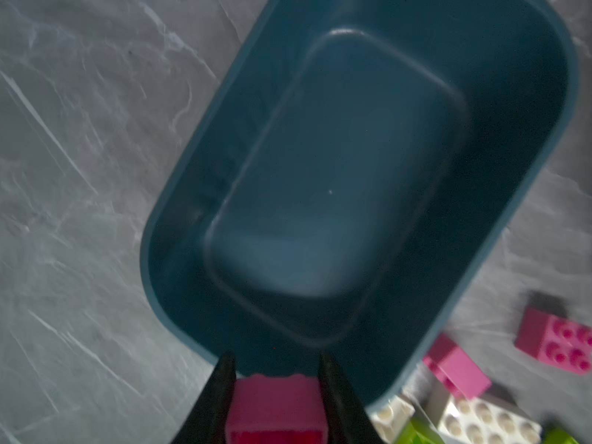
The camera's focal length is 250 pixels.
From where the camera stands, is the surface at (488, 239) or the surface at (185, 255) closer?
The surface at (488, 239).
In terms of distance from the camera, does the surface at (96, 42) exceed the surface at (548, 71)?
Yep.
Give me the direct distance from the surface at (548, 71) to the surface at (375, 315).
16.2 centimeters.
